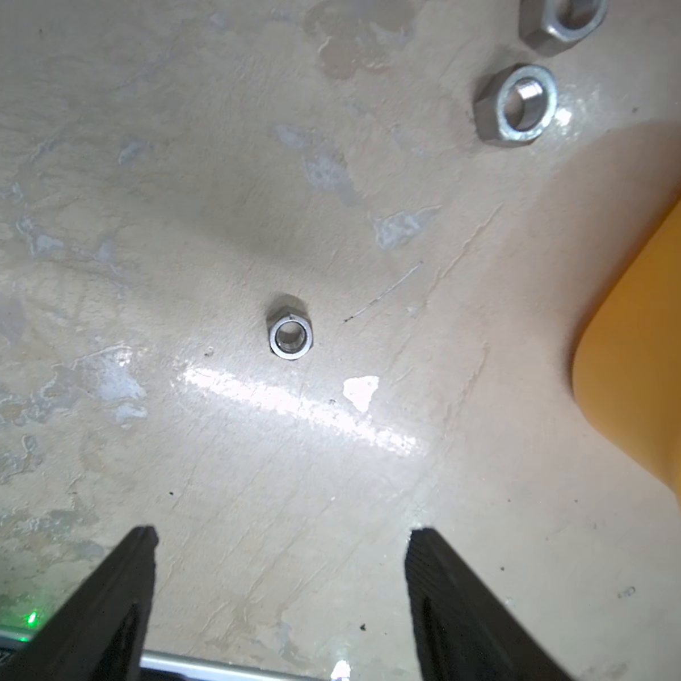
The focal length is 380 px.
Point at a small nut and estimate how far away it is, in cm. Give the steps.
Pixel: (291, 327)
Opposite edges: (269, 334), (312, 334)
Size in the image = 312 - 269 = 43 px
Real size ≈ 1.8 cm
Distance from the camera = focal length · real size / size in the image = 380 · 1.8 / 43 = 15.9 cm
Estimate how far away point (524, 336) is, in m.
0.18
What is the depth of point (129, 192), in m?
0.14
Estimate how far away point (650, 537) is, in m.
0.22
